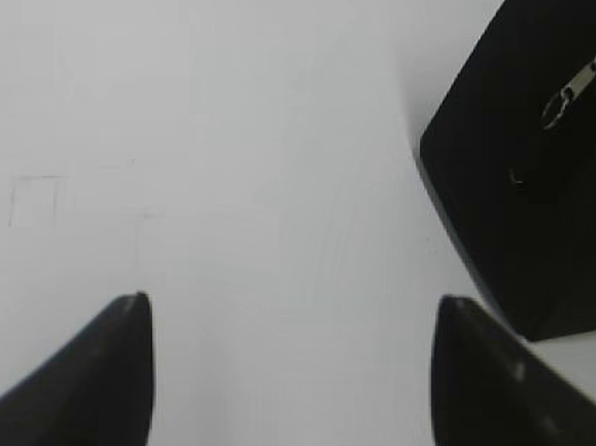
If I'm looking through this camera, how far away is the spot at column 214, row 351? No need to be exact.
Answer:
37 cm.
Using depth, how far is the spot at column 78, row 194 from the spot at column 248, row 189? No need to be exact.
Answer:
11 cm.
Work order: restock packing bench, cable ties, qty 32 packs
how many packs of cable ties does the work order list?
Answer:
32 packs
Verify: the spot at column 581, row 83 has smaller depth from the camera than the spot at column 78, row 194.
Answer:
Yes.
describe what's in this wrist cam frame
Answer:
A mostly bare white surface with a black item with shiny metal-looking bits at the upper right, and two dark blurry gripper fingers at the bottom corners.
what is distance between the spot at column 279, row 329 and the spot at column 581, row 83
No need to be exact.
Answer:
20 cm.
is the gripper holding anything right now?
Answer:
No, the two dark fingers look open with only the pale surface visible between them.
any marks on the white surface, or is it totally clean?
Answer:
It has some faint thin grey lines, including a corner-shaped one toward the left.
